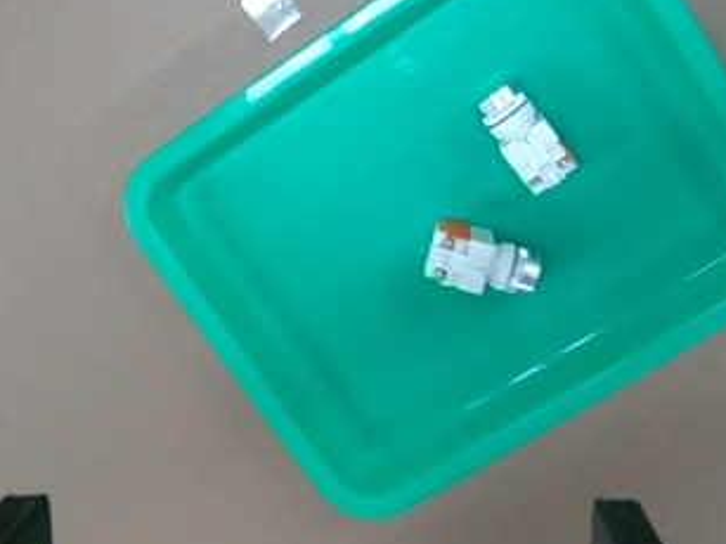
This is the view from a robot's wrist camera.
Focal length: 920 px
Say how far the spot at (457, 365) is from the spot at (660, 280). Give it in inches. 5
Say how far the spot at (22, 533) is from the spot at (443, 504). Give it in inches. 19
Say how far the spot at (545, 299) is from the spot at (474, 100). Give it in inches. 5
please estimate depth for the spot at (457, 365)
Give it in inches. 23
